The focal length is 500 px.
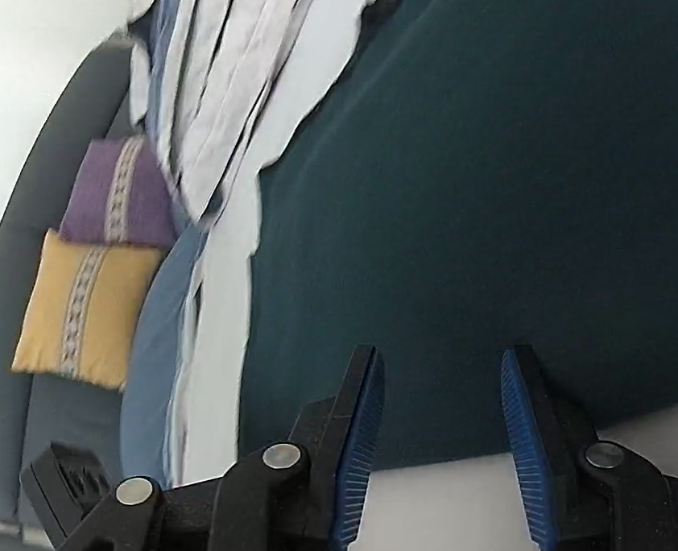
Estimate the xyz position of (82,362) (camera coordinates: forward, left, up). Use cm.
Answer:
(129.7, 76.3, -25.6)

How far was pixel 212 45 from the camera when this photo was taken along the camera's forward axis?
697 millimetres

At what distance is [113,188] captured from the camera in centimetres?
151.2

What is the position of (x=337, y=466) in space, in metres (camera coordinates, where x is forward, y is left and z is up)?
(0.085, 0.001, -0.034)

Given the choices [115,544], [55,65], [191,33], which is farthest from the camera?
[55,65]

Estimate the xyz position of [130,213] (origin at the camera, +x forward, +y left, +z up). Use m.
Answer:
(1.473, 0.672, 0.184)

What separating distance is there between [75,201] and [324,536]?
1720 mm

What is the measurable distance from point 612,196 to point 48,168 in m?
2.055

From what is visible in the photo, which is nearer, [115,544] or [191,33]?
[115,544]

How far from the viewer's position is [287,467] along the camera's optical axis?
82 mm

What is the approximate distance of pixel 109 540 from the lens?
0.066 metres

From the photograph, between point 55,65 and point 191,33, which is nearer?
point 191,33

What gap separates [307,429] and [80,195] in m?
1.704

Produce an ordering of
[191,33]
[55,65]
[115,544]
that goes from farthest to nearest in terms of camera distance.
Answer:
[55,65] > [191,33] > [115,544]

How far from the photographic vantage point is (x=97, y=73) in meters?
1.988

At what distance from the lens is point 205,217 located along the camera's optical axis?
3.119 ft

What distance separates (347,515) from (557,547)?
35mm

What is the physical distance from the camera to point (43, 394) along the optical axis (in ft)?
4.402

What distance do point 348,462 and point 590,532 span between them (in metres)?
0.044

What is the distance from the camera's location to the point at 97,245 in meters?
1.447

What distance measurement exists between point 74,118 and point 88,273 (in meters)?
0.866

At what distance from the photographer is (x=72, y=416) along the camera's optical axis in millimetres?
1339

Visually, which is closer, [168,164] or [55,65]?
[168,164]
